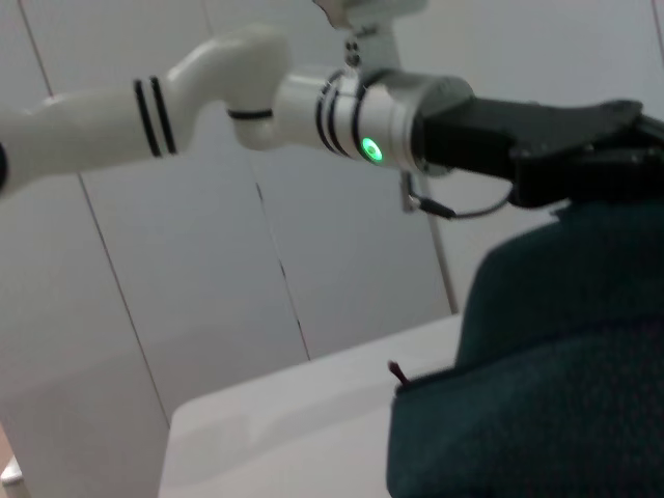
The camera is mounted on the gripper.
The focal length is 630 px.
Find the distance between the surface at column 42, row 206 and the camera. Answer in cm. 126
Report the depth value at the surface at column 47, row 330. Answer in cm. 132
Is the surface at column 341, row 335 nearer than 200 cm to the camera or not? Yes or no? yes
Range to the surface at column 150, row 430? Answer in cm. 139
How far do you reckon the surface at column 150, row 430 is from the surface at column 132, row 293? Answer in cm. 31
